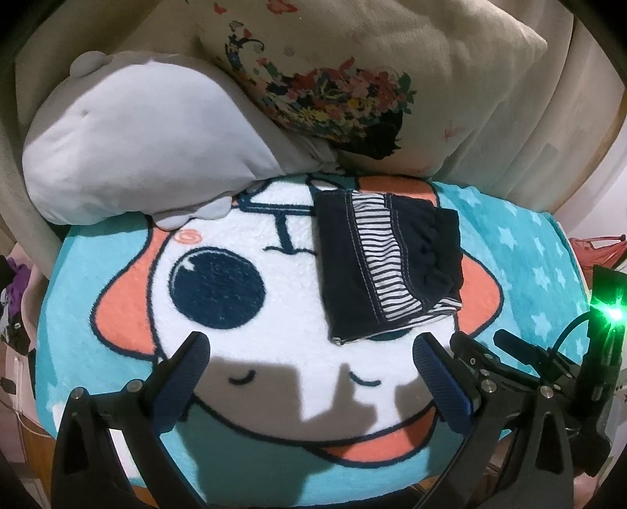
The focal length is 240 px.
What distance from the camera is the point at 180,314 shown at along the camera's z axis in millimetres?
202

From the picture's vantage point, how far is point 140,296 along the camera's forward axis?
202 mm

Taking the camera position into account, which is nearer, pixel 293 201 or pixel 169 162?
pixel 169 162

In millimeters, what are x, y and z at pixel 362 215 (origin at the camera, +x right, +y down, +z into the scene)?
(50, -46, 230)

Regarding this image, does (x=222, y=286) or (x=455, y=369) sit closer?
(x=455, y=369)

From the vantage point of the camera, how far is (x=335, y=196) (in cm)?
24.8

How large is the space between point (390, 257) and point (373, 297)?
4.2 centimetres

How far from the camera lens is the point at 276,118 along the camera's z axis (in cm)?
23.8

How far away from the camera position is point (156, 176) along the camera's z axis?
19.0 cm

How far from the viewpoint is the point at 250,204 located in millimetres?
281

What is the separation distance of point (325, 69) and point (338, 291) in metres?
0.20

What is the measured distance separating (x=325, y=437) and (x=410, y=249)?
0.19m

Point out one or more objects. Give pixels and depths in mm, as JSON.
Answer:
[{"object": "pants", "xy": [388, 262], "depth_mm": 206}, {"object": "grey plush pillow", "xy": [133, 145], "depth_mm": 160}, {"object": "cartoon-print blanket", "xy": [274, 251], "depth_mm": 254}, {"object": "floral cushion", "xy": [353, 71], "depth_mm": 160}]

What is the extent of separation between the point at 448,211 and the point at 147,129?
1.081ft

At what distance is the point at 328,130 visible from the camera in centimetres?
24.1

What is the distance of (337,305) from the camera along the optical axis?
0.21m

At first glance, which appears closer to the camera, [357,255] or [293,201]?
[357,255]

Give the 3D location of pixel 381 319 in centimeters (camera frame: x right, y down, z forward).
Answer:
(5.7, 4.7, 18.8)
